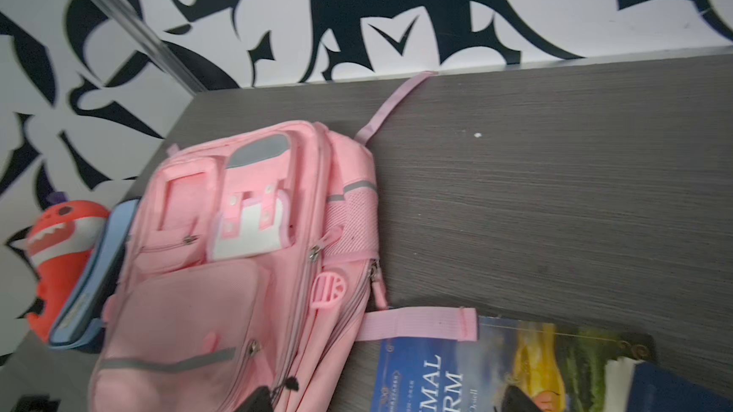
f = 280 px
Name the object, the book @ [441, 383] or the bag @ [235, 307], that is closer to the gripper's fingertips. Answer in JSON.
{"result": "book"}

Does the distance between the grey reflective strip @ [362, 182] and the gripper's forward line exceed 5 cm? Answer in JSON.
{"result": false}

